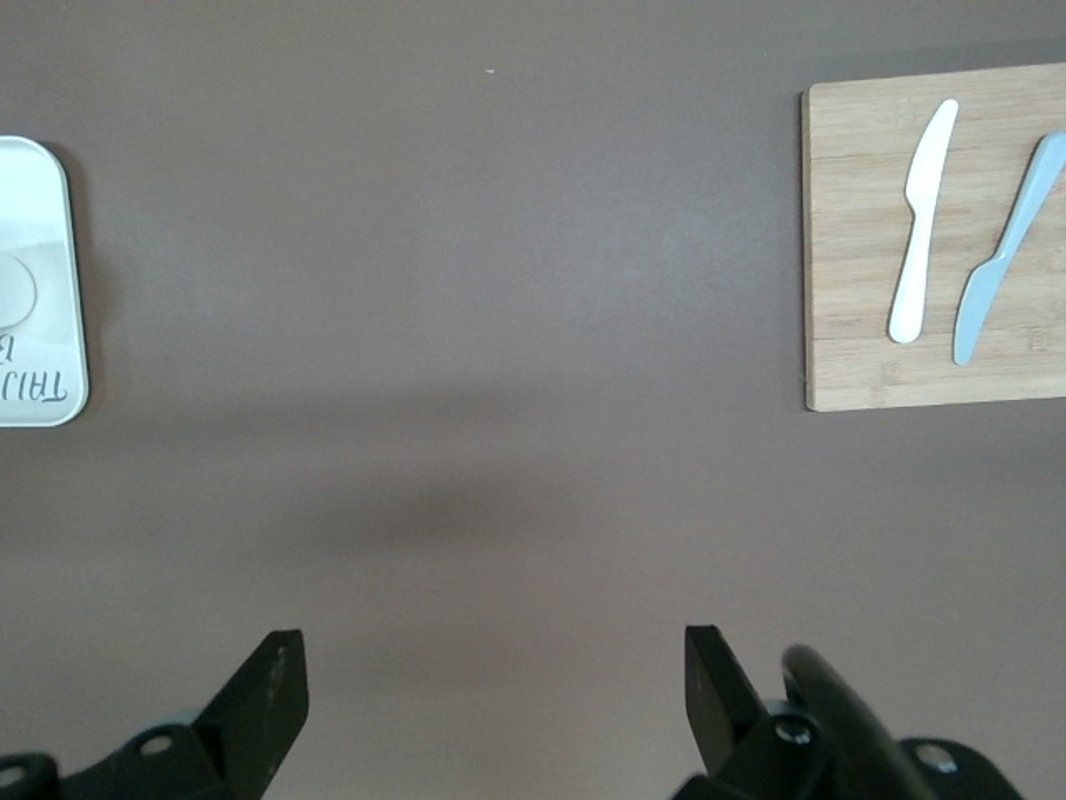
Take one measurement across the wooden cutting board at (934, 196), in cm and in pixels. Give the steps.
Physical span ≈ 23.5 cm
Edges: (933, 75), (937, 402)
Span in pixels = √((937 − 933)² + (402 − 75)²) = 327 px
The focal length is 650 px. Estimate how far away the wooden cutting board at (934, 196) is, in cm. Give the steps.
Depth = focal length × physical span / span in pixels = 650 × 23.5 / 327 = 46.7 cm
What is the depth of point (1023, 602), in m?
0.52
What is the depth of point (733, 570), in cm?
52.1
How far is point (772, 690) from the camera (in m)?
0.54
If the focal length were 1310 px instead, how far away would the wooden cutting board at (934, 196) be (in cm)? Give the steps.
Depth = focal length × physical span / span in pixels = 1310 × 23.5 / 327 = 94.1 cm
